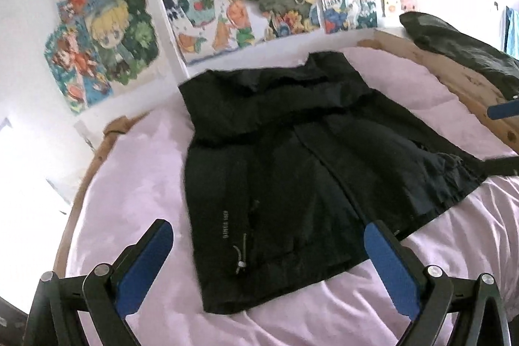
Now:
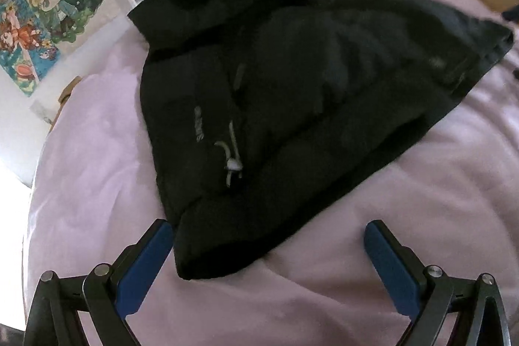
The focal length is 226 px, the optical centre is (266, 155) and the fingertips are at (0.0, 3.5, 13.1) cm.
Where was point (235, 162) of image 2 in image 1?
[242, 262]
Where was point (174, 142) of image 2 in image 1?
[207, 233]
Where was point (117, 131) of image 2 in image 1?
[165, 202]
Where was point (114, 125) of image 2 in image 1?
[163, 196]
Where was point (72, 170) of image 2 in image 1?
[127, 223]
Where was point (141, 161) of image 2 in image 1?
[182, 234]
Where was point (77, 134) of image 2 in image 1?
[133, 197]
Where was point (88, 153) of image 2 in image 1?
[141, 214]
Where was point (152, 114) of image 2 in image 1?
[193, 202]
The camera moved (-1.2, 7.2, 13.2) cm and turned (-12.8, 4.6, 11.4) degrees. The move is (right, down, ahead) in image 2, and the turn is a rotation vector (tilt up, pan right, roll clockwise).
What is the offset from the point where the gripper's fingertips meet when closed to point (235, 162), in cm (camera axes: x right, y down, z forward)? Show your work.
Same point in image 1: (242, 262)
Lens distortion: too large to triangulate
Depth: about 14.5 cm
Right of the camera = (x - centre x) * depth / focal length = (235 - 266) * 14.5 / 226 = -2.0 cm
Down from the camera = (y - centre y) * depth / focal length = (162 - 155) * 14.5 / 226 = 0.4 cm
Offset = (right, down, depth) - fingertips = (-2.0, 0.4, 14.5) - (0.0, 3.5, 13.1) = (-2.0, -3.1, 1.4) cm
Between the fingers? no
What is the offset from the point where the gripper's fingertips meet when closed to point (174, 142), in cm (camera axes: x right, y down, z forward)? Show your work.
Same point in image 1: (207, 233)
Lens distortion: too large to triangulate
Depth: about 19.0 cm
Right of the camera: about -8.2 cm
Down from the camera: about -1.1 cm
Offset = (right, down, depth) - fingertips = (-8.2, -1.1, 19.0) - (0.0, 3.5, 13.1) = (-8.2, -4.6, 5.9) cm
Between the fingers? no
